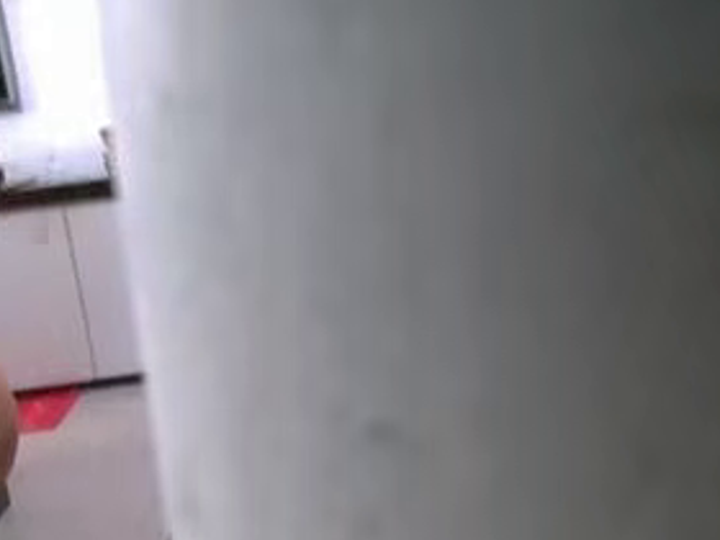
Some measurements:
Between pixel (358, 19) and pixel (263, 153), what's the distance? Give it in inches.
Answer: 0.3 in
Between pixel (453, 330) and pixel (556, 186), what's the distance? Give it in inches.
Answer: 0.3 in
Between pixel (513, 248) and pixel (623, 176), what's the distance? Give it in inches.
Answer: 0.2 in
Estimate how far from the lens pixel (513, 248) is. Give it in inches.
Answer: 1.8 in
Camera-to-pixel (358, 19) range? Give it in inches.
Answer: 1.8 in
